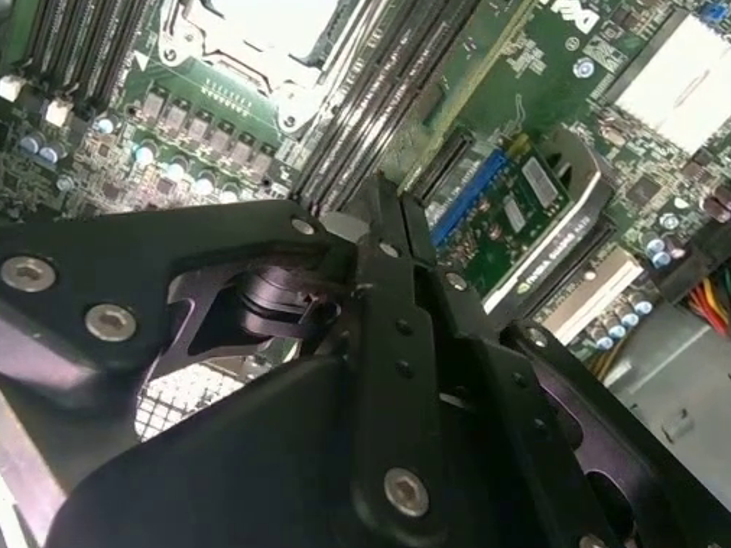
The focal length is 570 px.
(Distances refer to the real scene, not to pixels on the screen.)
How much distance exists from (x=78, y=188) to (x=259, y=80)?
0.11 metres

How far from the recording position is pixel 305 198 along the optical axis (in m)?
0.26

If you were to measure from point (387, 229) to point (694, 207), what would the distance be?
0.641 feet

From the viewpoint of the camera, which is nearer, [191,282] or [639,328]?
[191,282]

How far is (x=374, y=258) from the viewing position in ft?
0.41

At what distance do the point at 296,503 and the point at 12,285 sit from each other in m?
0.04

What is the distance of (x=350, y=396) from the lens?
0.08 metres

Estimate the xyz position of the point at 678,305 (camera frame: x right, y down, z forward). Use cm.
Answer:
(14.9, 1.5, 27.7)

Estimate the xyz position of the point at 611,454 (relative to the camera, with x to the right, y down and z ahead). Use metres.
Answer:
(0.043, 0.032, 0.104)

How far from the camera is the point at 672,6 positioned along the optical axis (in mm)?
218

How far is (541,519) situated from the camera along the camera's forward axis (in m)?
0.07

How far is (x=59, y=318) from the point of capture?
0.07m

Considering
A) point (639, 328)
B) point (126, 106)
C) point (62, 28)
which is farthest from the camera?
point (639, 328)

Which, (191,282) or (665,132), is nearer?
(191,282)

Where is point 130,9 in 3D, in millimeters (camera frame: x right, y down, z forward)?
(-93, -105, 217)

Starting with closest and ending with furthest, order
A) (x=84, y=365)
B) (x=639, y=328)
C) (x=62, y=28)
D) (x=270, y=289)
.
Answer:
(x=84, y=365)
(x=270, y=289)
(x=62, y=28)
(x=639, y=328)

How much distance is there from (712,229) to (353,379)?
24.7cm

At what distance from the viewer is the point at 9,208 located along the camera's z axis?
268mm

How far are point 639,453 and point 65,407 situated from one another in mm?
91

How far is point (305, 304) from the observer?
4.67 inches

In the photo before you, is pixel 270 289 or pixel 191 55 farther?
pixel 191 55

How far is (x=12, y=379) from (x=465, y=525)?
58mm

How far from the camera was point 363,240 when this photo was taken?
0.438ft
